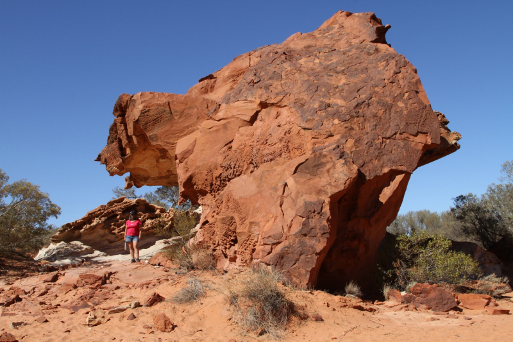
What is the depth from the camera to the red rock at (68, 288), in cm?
661.3
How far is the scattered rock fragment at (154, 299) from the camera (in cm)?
569.9
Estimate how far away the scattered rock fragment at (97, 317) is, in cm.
519.5
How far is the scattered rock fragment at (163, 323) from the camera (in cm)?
489.1
